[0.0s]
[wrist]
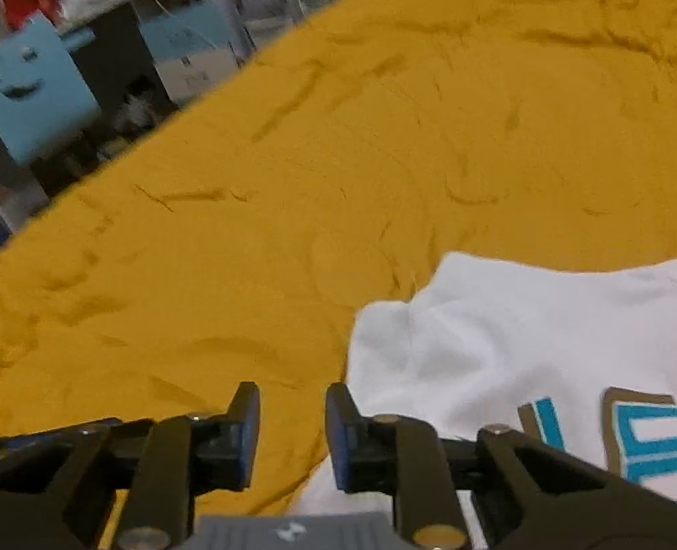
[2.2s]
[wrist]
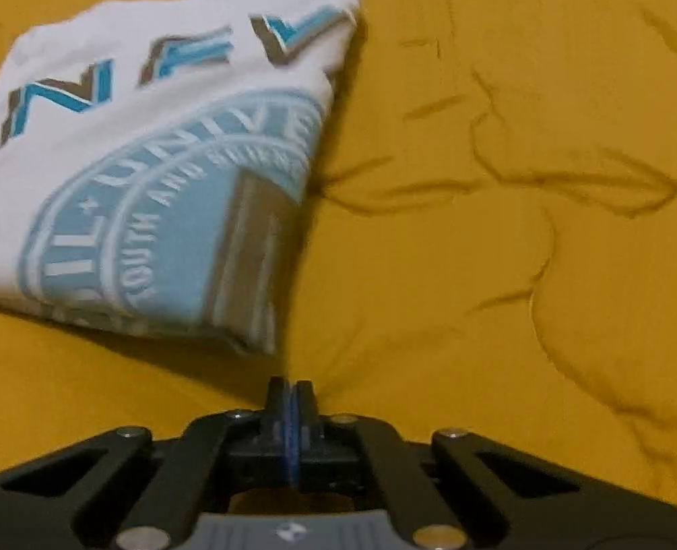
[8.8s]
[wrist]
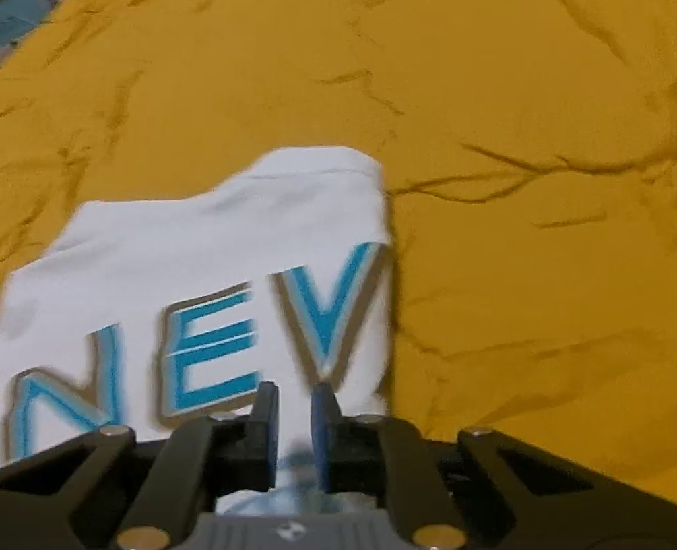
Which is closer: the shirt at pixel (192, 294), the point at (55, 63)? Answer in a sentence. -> The shirt at pixel (192, 294) is closer.
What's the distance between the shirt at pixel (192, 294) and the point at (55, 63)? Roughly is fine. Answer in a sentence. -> The distance is about 70 centimetres.
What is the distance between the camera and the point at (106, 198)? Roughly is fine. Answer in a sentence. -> The camera is 39 centimetres from the point at (106, 198).
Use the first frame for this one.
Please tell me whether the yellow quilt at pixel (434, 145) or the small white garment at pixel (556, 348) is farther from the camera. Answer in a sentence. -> That would be the yellow quilt.
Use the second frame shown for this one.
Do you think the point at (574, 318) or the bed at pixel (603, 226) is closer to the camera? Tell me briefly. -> The point at (574, 318), I think.
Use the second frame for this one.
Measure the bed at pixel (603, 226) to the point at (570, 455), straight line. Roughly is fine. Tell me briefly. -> roughly 9 centimetres
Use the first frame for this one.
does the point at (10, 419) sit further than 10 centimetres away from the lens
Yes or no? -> Yes
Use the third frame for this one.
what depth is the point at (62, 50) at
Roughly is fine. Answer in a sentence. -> Its depth is about 75 centimetres.
